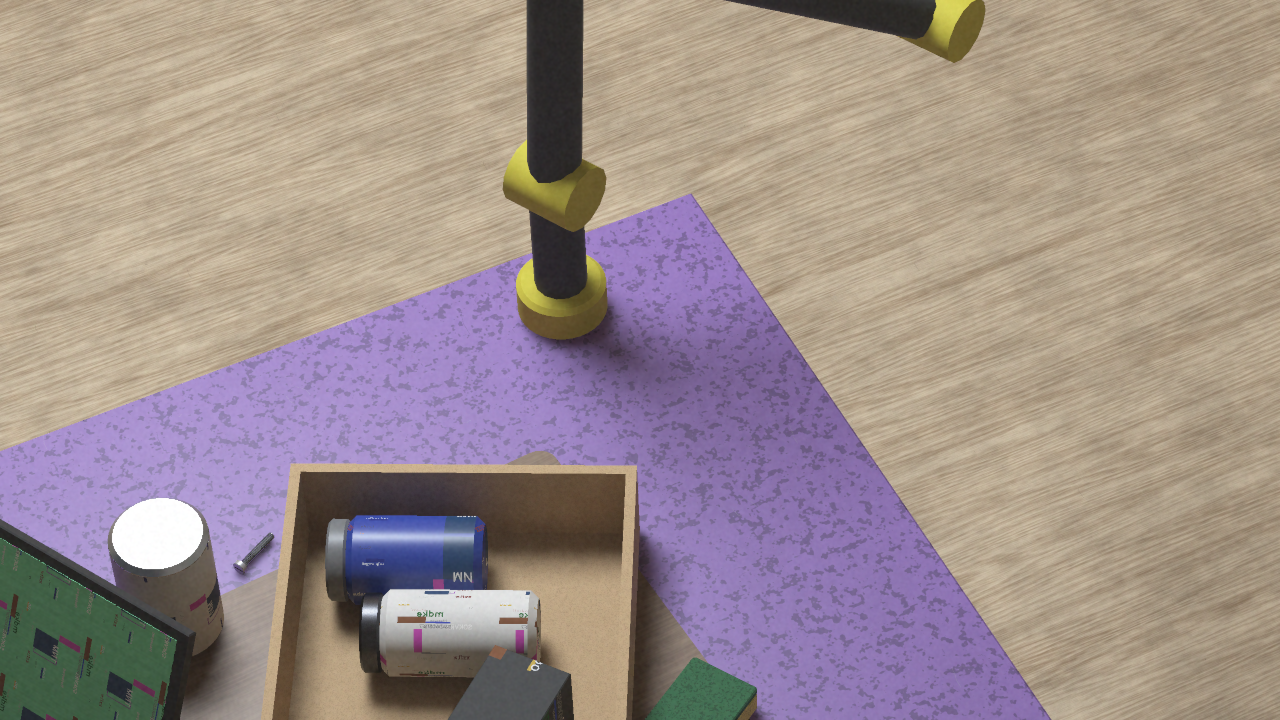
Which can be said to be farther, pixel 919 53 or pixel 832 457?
pixel 919 53

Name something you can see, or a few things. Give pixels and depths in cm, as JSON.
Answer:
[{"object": "can", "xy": [169, 564], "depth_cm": 284.6}]

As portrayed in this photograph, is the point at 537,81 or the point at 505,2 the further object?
the point at 505,2

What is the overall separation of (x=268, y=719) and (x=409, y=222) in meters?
1.388

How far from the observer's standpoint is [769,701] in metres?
2.887

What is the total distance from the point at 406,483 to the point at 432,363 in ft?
0.603

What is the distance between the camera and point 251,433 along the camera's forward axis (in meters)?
3.069

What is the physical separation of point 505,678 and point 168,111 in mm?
1572

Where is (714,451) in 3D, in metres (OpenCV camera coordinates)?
(0.058, 0.071, 3.044)

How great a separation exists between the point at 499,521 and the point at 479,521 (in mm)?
59

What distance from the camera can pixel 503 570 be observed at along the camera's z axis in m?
2.969

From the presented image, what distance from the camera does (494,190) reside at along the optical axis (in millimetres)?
4152

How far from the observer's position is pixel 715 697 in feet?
9.381

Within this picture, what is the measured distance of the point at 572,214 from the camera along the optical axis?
9.896ft

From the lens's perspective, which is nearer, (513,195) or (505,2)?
(513,195)

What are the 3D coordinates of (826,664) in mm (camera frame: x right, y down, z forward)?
(138, 225, 2907)

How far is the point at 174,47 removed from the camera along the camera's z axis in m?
4.308

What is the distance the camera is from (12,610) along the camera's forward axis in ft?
9.142
